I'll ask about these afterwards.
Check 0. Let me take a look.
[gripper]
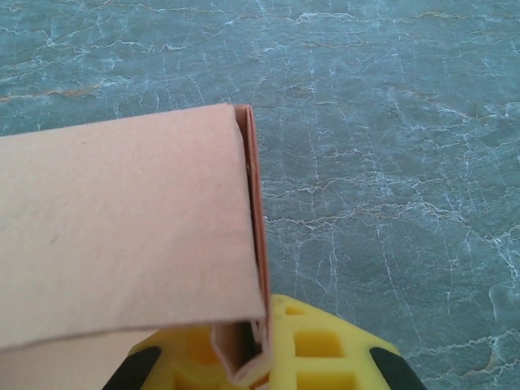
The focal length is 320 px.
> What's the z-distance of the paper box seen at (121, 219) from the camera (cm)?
Approx. 6.2 centimetres
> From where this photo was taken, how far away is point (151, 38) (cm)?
Approx. 21.7 centimetres
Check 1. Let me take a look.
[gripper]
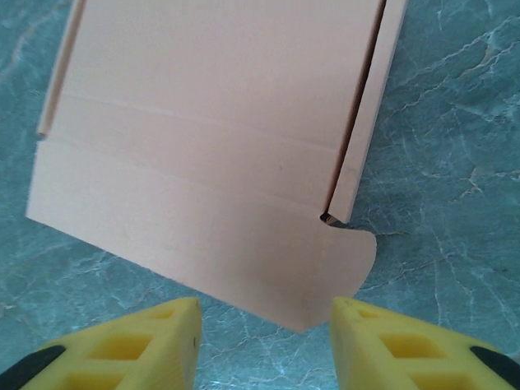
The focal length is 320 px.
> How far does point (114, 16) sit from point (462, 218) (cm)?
Approx. 17.8 centimetres
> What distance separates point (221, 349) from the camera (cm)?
Approx. 16.2 centimetres
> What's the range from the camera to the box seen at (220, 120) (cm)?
Approx. 12.7 centimetres
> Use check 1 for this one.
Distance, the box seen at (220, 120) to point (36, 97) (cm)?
Approx. 17.6 centimetres
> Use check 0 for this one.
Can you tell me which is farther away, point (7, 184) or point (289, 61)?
Point (289, 61)
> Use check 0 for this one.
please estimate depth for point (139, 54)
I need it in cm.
Approx. 21.0 centimetres
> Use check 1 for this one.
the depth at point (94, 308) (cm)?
Approx. 19.2 centimetres
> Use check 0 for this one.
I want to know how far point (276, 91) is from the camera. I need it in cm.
Approx. 19.1 centimetres
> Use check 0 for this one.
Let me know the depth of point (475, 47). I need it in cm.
Approx. 20.2 centimetres
